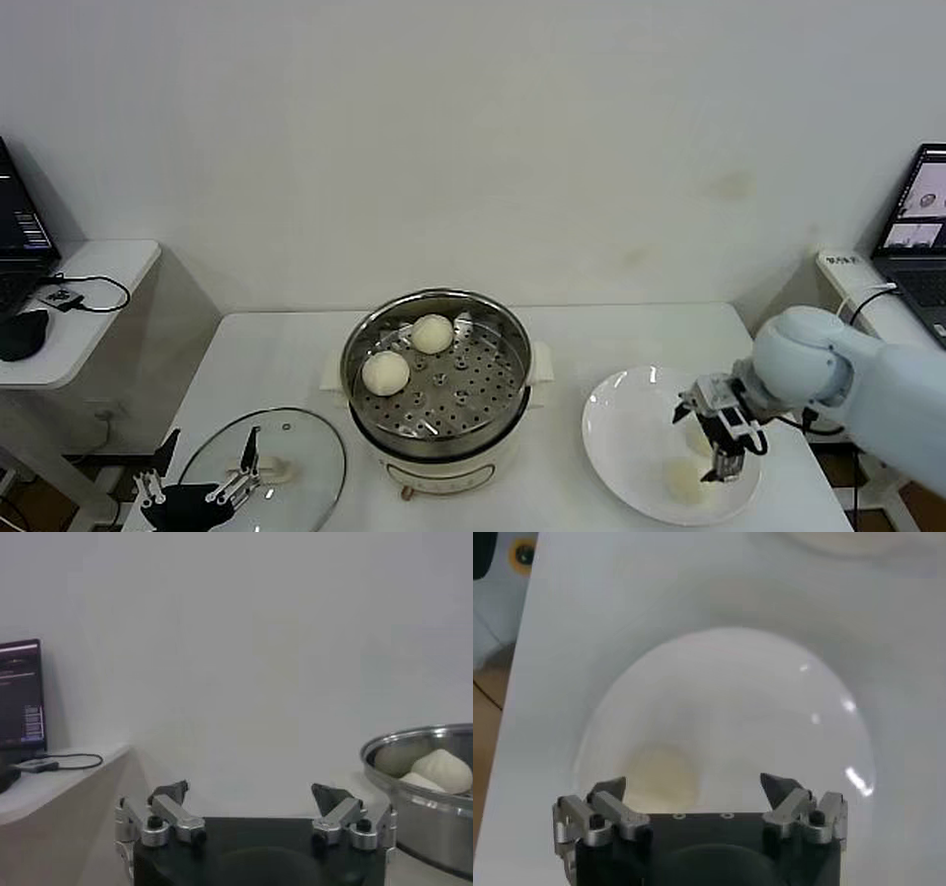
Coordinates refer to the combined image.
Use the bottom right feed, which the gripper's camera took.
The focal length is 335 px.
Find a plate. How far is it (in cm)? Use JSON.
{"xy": [760, 705], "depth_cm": 35.3}
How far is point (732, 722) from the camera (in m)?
0.350
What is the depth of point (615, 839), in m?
0.151
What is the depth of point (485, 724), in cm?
102.1
